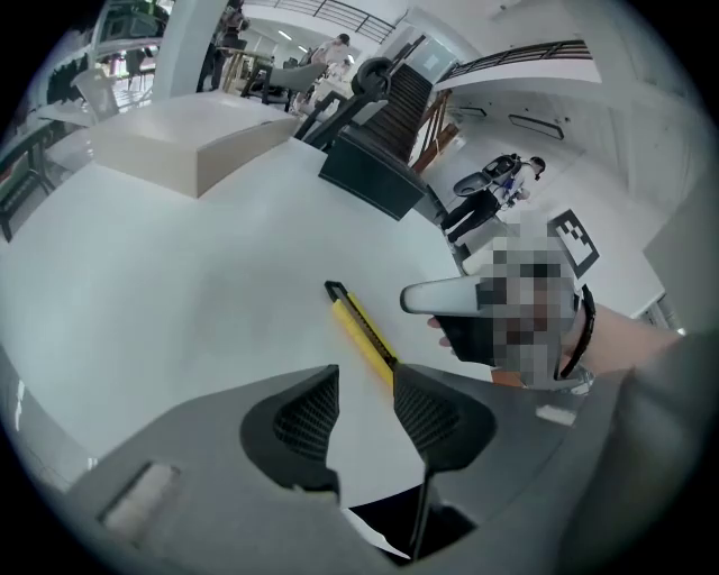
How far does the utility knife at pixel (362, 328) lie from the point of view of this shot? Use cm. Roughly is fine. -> Roughly 17cm.
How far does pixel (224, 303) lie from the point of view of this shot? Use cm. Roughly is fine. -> Roughly 12cm.
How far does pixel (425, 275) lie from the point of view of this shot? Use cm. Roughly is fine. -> Roughly 32cm.
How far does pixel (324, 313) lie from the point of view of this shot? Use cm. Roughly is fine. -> Roughly 17cm.
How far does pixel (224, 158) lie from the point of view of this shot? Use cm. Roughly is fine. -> Roughly 14cm.
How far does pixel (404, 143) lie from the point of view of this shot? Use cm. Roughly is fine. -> Roughly 272cm.
